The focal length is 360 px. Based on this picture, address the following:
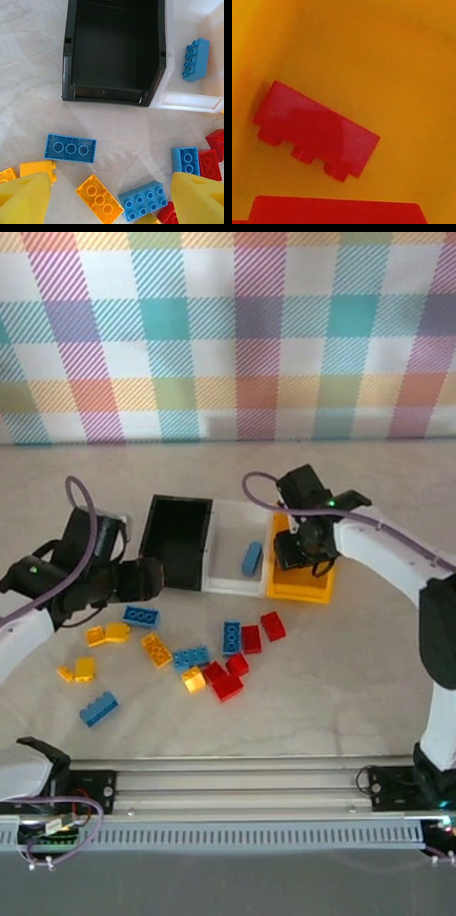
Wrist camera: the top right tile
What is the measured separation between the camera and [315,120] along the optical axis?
13.9 cm

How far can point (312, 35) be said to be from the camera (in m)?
0.173

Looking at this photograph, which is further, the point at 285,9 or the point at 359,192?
the point at 359,192

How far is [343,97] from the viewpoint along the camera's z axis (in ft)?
0.566

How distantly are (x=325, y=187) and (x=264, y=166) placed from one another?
0.031 metres

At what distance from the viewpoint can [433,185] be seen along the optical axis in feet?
0.568

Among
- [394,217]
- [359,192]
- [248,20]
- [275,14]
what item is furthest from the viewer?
[359,192]

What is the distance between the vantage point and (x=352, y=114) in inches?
6.79

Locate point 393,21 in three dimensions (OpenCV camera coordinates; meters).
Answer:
(0.023, -0.043, 0.177)

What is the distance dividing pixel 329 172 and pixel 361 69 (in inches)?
2.22

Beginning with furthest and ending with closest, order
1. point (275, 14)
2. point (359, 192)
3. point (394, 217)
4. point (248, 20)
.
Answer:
1. point (359, 192)
2. point (275, 14)
3. point (248, 20)
4. point (394, 217)

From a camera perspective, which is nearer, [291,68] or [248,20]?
[248,20]

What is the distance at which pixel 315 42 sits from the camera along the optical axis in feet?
0.566

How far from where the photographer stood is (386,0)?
0.566 ft

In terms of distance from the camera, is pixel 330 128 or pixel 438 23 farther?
pixel 438 23

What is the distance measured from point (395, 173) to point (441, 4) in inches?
3.07

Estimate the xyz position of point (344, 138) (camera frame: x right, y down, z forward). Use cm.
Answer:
(0.0, 1.1, 14.0)

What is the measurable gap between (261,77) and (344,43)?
5.4 cm

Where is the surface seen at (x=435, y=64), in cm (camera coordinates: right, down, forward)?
(4.4, -2.2, 17.8)

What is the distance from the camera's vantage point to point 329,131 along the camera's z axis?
0.458ft

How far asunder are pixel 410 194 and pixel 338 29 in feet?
0.284

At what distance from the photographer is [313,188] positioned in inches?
6.64

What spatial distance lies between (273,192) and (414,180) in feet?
0.227
